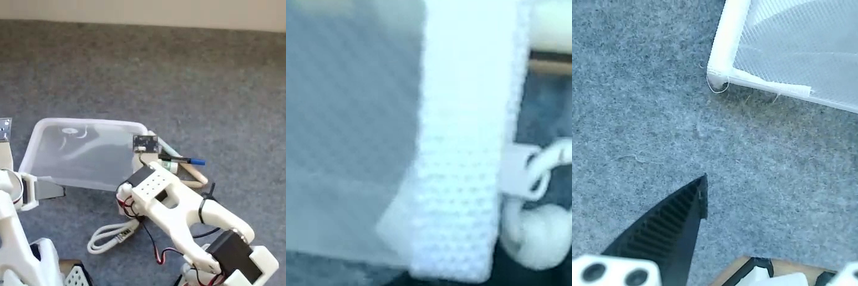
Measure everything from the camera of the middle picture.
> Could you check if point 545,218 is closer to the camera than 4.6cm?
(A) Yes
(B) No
B
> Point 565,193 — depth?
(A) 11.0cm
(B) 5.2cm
A
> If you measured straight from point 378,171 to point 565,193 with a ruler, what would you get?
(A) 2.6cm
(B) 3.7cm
B
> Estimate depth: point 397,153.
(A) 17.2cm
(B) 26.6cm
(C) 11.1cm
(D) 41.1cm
C
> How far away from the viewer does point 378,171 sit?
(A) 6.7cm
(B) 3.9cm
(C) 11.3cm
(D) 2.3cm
C
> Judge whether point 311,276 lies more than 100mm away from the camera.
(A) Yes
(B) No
A
